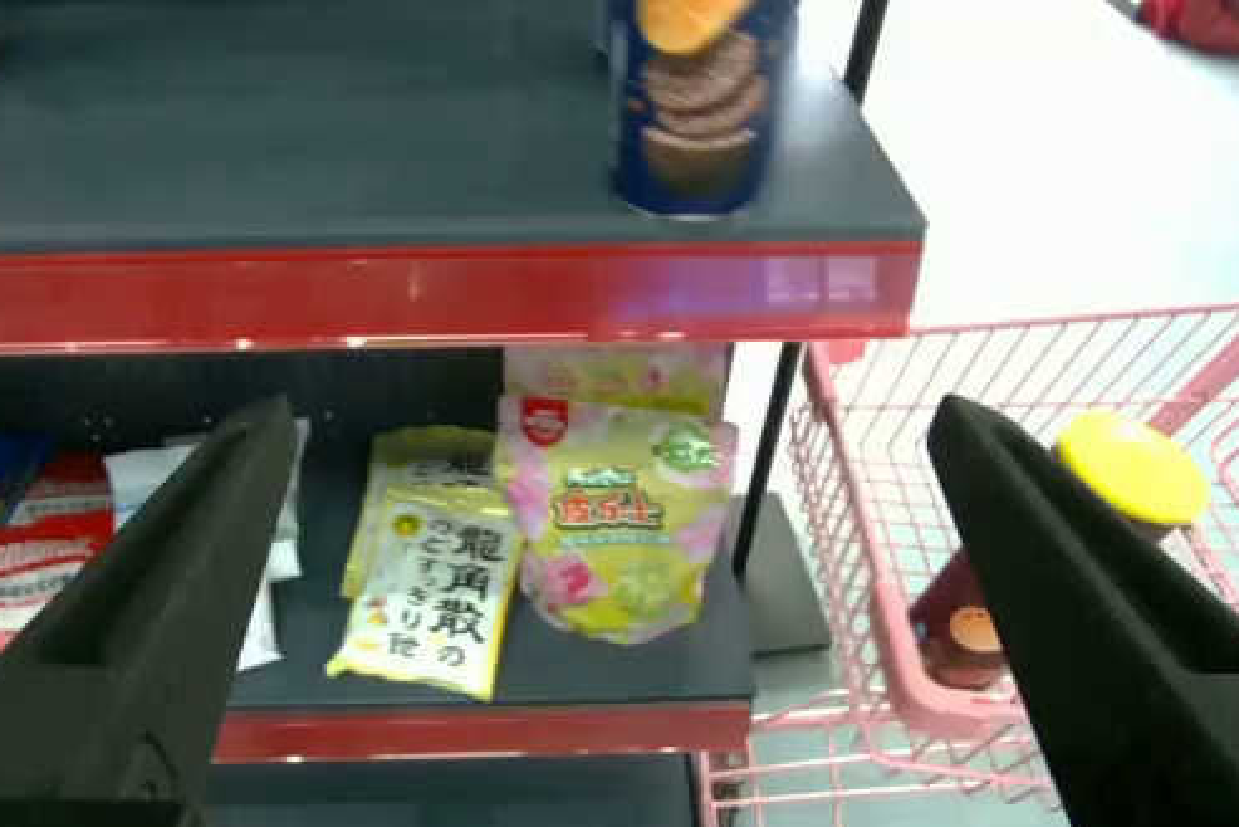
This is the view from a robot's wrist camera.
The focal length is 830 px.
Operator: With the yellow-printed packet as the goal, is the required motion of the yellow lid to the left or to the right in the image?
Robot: left
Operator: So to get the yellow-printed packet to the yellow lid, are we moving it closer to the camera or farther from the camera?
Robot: closer
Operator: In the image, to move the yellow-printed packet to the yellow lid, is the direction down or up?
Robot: up
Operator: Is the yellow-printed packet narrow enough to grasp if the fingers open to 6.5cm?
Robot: nope
